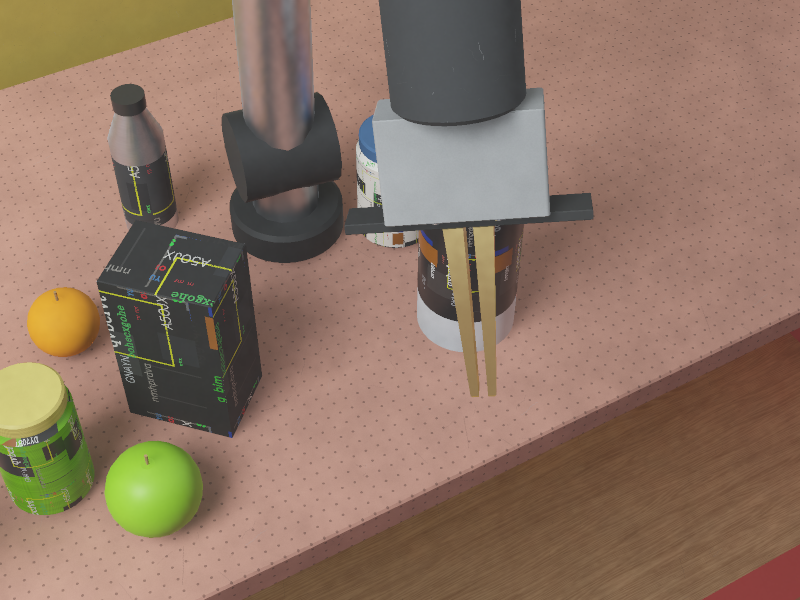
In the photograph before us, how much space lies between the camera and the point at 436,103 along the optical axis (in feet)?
2.00

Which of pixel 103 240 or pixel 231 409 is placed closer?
pixel 231 409

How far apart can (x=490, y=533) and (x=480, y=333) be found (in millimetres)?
1007

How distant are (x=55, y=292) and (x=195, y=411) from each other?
6.37 inches

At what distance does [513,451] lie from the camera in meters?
1.03

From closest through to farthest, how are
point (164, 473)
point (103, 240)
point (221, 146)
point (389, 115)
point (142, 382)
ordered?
point (389, 115), point (164, 473), point (142, 382), point (103, 240), point (221, 146)

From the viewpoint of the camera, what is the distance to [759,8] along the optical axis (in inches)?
57.16

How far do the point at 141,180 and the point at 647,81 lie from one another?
22.46 inches

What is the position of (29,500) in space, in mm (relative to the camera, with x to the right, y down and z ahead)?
(-287, 155, 959)

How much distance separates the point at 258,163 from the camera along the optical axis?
1084mm

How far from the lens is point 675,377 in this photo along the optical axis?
1091mm

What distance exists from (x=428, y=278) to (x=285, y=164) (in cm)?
16.7

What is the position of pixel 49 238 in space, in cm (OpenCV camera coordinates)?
(-33.7, -5.9, 118.9)

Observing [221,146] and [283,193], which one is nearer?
[283,193]

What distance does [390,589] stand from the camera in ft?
6.40

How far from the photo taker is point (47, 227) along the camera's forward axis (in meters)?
1.20

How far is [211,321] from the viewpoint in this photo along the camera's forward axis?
923 millimetres
